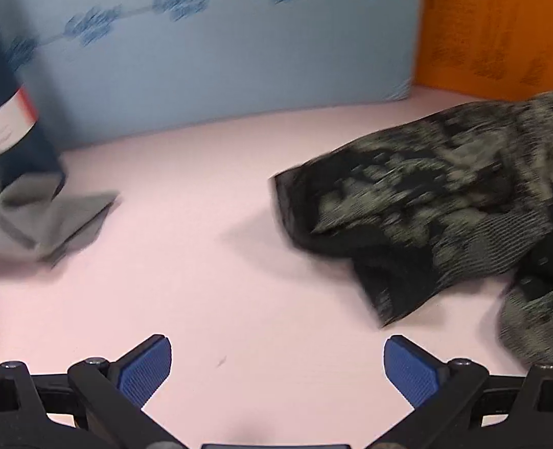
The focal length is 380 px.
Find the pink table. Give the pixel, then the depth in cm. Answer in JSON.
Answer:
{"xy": [193, 274], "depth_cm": 27.6}

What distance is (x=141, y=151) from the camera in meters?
0.372

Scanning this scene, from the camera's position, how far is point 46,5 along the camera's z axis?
0.255 m

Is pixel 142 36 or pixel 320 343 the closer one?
pixel 320 343

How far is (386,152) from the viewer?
296mm

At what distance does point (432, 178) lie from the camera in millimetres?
271

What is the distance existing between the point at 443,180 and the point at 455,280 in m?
0.079

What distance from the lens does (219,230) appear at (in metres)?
0.300

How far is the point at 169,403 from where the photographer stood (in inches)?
8.52

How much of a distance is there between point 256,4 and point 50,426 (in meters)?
0.328

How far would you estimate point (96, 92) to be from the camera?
13.31 inches

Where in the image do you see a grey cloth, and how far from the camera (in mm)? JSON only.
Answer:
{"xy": [50, 218], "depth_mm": 295}

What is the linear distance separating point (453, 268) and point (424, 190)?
6.3 cm

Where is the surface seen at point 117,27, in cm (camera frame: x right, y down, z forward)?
(-14.1, -17.9, 29.0)

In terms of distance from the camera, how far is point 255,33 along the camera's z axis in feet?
1.027

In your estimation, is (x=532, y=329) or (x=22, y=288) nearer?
(x=532, y=329)

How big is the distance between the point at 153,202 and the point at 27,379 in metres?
0.260

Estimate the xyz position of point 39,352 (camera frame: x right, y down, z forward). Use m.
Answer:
(-0.183, 0.095, 0.241)
